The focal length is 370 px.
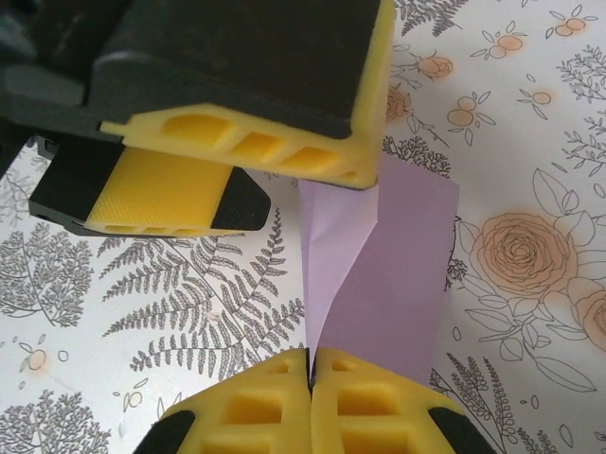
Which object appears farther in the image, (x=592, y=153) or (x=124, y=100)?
(x=592, y=153)

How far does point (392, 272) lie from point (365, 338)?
2.8 cm

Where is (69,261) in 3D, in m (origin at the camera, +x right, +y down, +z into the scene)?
(-0.126, 0.019, 0.196)

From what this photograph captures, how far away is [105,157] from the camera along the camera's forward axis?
11.8cm

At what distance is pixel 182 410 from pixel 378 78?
2.69 inches

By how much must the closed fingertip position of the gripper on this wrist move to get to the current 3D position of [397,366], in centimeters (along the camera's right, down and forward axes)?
(3.4, 1.8, 4.8)

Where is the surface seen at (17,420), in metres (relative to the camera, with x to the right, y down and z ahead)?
(-0.129, 0.087, 0.164)

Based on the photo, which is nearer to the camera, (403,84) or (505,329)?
(505,329)

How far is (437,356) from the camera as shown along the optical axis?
0.147 metres

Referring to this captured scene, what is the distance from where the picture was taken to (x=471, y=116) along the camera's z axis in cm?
19.3

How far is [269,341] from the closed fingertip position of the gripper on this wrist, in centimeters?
7.1

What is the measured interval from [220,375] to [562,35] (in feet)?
0.833

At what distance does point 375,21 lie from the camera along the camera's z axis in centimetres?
7.0

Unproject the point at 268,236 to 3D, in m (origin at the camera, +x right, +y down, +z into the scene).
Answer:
(-0.018, 0.005, 0.182)

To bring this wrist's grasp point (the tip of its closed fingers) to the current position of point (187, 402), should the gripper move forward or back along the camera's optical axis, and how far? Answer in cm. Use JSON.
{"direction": "back", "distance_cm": 2.7}

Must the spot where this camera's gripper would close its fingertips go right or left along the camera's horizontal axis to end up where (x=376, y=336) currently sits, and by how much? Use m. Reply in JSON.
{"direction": "right", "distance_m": 0.026}

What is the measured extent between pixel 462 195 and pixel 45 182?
16.5cm

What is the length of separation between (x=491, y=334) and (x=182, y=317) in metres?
0.135

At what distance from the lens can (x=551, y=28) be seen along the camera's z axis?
20.9 cm

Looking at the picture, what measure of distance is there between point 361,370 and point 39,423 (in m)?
0.166

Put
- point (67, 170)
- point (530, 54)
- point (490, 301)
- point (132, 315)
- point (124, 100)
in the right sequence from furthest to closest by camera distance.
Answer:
point (530, 54) → point (132, 315) → point (490, 301) → point (67, 170) → point (124, 100)

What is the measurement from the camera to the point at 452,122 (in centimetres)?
19.3

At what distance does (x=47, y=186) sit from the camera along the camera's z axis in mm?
108

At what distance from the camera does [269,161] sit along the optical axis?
0.232 feet

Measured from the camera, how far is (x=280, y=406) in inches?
2.68

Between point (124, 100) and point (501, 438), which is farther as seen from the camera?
point (501, 438)

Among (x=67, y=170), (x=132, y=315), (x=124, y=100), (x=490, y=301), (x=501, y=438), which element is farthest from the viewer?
(x=132, y=315)
